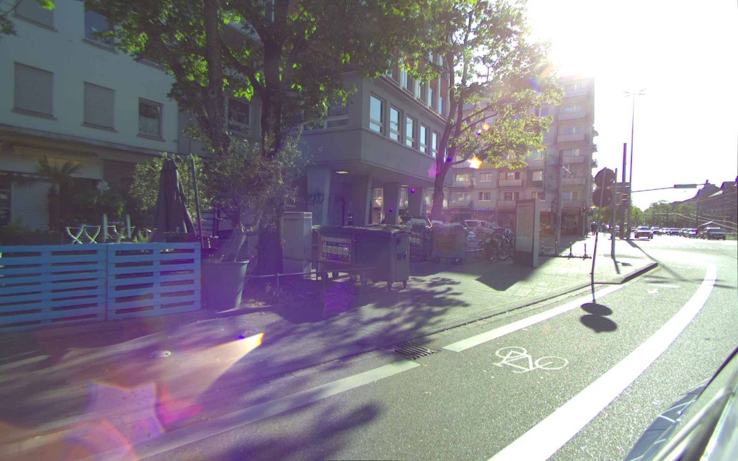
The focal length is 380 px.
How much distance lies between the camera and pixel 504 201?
55.3 meters

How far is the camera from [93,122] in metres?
14.4

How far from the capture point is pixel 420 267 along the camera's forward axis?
1193 cm

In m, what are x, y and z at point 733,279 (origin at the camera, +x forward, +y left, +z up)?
(10.85, -10.50, -1.48)

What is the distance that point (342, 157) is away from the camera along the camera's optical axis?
59.3ft

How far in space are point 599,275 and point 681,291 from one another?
215cm

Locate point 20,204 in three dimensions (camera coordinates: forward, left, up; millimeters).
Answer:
(12742, 11490, 685)

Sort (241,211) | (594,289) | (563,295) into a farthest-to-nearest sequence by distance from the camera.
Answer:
(594,289) > (563,295) > (241,211)

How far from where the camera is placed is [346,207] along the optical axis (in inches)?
1120

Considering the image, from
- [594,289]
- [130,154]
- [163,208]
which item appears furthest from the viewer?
[130,154]

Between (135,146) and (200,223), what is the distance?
30.2ft

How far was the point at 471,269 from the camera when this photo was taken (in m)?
11.7

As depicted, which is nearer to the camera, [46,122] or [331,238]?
[331,238]

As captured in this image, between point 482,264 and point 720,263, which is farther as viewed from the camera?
point 720,263

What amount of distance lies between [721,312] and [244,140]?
8677 millimetres

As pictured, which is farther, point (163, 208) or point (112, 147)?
point (112, 147)

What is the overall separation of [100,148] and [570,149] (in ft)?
176

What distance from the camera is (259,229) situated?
6351 millimetres

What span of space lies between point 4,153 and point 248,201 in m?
11.4

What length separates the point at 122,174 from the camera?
49.9 ft

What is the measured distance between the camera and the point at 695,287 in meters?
9.49

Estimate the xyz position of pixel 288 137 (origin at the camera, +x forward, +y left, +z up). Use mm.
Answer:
(6768, 1343, 1519)

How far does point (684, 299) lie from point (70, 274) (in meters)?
11.0
